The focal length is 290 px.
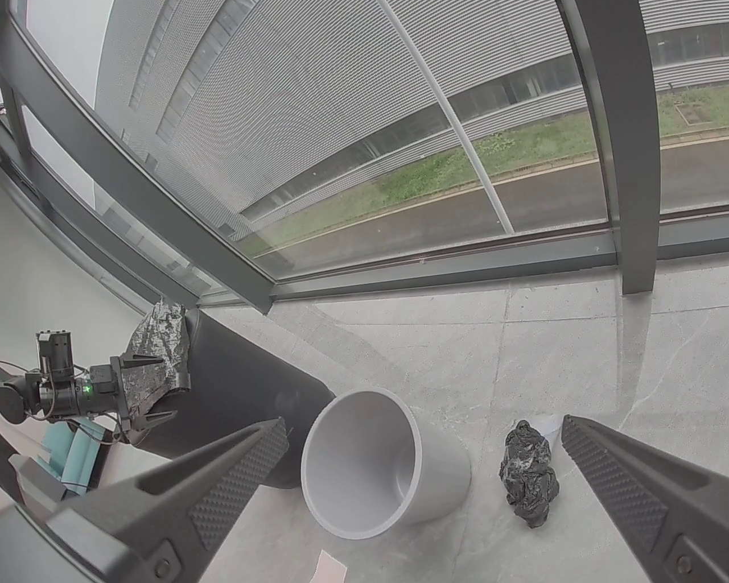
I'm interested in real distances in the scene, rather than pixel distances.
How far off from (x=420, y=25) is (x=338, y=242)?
0.688 meters

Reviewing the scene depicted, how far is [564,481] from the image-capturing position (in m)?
0.369

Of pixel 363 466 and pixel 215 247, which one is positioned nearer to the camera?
pixel 363 466

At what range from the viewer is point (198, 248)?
1.231m

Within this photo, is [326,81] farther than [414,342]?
No

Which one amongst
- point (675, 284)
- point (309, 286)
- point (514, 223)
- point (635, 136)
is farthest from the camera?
point (309, 286)

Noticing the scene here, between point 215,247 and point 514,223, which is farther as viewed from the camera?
point 215,247

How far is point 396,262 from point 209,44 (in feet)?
2.515

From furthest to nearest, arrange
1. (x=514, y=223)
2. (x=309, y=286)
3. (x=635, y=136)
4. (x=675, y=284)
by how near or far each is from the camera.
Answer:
(x=309, y=286) → (x=514, y=223) → (x=675, y=284) → (x=635, y=136)

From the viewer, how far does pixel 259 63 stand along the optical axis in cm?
51.0

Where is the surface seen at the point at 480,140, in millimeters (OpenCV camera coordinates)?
(211, -286, 483)

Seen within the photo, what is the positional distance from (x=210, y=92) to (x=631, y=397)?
1109 mm

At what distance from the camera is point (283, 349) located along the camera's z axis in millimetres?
1174

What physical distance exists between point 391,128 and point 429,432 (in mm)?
552

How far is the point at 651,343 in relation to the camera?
0.368m

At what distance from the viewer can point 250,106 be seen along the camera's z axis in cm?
61.6

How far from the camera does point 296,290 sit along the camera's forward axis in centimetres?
127.2

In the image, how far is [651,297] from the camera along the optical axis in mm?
398

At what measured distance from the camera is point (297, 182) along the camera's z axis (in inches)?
31.13

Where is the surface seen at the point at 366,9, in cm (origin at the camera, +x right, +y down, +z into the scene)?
(-1.7, -44.7, 35.6)

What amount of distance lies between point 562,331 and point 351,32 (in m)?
0.686

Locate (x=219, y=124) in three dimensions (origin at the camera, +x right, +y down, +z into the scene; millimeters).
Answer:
(-403, -435, 699)

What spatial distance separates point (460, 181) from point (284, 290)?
38.89 inches
